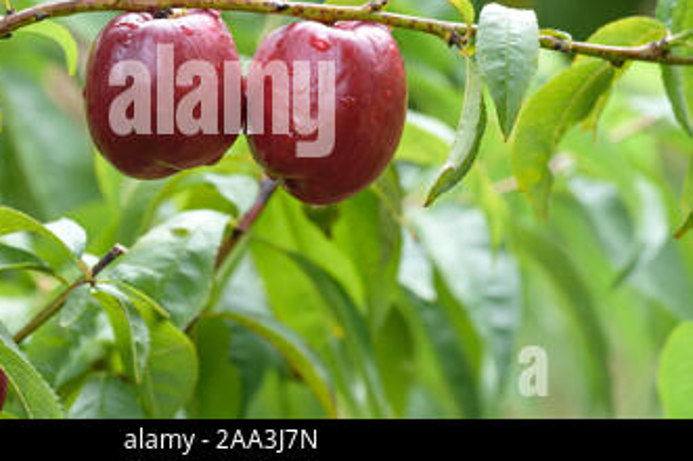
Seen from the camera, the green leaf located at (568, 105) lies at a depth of 63 cm.
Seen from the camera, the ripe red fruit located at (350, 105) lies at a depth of 56 cm.
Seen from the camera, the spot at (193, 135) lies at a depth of 57 cm.
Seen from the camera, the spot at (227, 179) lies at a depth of 76 cm.
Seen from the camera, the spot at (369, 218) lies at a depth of 73 cm.
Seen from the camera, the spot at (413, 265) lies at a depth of 83 cm.
